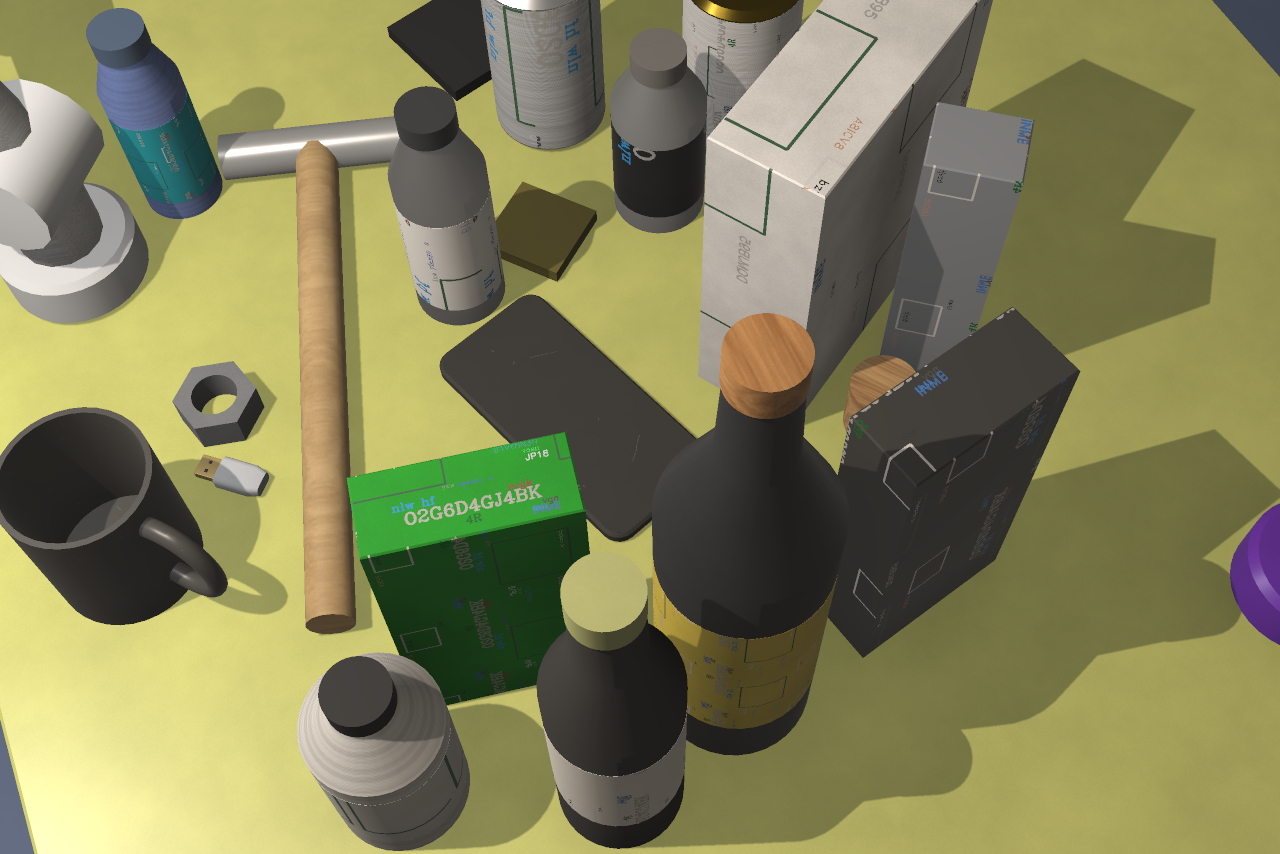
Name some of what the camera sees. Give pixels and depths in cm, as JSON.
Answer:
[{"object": "tile", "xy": [447, 43], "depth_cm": 94.7}, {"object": "phone", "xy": [575, 395], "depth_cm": 82.1}]

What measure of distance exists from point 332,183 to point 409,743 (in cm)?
37.7

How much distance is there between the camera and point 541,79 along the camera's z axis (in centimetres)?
85.7

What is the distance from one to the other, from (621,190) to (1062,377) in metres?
0.330

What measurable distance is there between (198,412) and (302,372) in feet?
0.190

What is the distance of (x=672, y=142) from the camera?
81.5 centimetres

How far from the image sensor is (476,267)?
2.672 feet

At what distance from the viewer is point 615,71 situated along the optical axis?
0.946 metres

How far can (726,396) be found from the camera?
49.7cm

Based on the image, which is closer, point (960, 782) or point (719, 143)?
point (719, 143)

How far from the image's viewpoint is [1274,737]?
731 millimetres

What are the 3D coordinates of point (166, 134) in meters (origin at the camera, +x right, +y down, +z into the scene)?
(-0.259, -0.160, 0.834)

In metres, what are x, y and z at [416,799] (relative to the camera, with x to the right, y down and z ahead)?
(-0.096, 0.160, 0.654)

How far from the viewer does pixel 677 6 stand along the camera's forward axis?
3.188 ft

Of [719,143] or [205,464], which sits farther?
[205,464]

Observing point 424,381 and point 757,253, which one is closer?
point 757,253

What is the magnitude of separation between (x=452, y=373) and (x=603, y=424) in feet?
0.291

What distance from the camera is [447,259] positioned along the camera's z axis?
0.799 m
